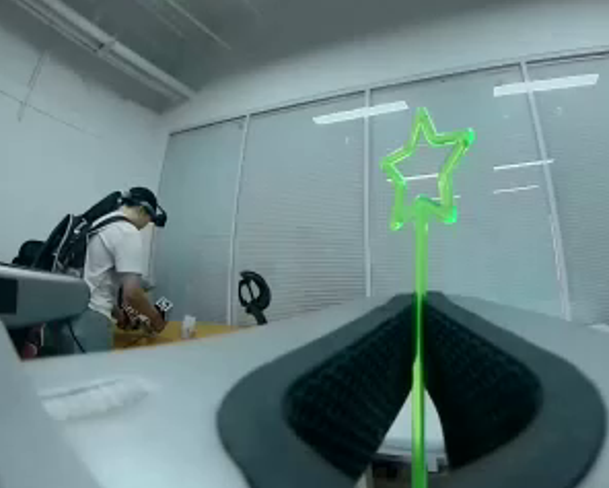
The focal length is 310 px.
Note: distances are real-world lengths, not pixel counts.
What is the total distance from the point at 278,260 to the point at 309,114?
1104 mm

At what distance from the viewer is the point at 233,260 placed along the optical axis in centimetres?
259.5

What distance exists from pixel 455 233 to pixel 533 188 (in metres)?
0.530

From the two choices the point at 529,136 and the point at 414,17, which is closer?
the point at 529,136

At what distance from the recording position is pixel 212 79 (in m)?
3.006

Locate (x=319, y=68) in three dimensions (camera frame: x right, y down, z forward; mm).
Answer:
(55, -1377, 2279)

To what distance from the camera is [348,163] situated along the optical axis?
81.87 inches

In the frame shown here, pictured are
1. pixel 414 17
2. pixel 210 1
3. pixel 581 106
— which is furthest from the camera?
pixel 210 1

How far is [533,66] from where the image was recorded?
136.4cm

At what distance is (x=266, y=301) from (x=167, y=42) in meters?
3.333

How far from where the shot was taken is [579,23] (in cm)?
115.2

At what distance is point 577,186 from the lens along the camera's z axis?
1268 millimetres

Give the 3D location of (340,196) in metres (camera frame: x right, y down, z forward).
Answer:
(0.232, -0.309, 2.100)

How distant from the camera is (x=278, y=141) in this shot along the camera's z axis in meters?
2.436

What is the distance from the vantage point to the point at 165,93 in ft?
10.360

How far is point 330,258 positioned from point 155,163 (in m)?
2.290

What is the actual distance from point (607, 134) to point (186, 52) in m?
4.258

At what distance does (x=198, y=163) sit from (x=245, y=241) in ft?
3.209

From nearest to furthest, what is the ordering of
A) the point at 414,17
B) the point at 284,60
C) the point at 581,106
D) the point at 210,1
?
the point at 581,106, the point at 414,17, the point at 284,60, the point at 210,1

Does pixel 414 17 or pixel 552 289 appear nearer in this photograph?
pixel 552 289

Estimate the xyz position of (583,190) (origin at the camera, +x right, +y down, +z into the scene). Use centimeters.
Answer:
(149.6, -19.4, 125.0)

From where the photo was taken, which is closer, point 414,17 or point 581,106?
point 581,106

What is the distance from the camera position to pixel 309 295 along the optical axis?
7.207 ft
